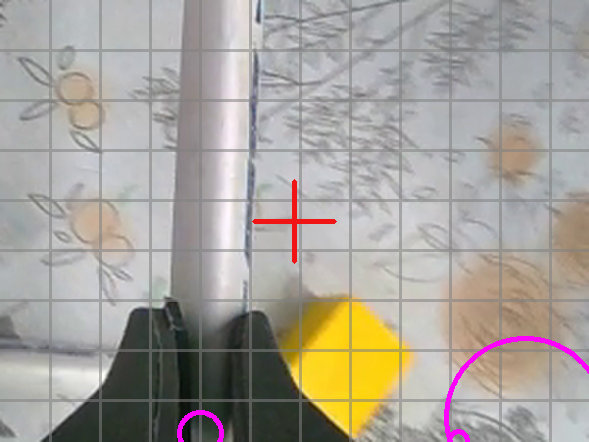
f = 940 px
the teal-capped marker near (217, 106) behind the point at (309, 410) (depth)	4.0 cm.
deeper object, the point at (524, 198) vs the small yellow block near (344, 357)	The point at (524, 198).
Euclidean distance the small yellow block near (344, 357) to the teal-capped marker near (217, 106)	12.2 cm.
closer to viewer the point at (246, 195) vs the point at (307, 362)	The point at (246, 195).
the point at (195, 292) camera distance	13.9 cm.
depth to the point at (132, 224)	25.7 cm.
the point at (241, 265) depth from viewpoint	14.2 cm.
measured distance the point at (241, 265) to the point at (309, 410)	4.5 cm.
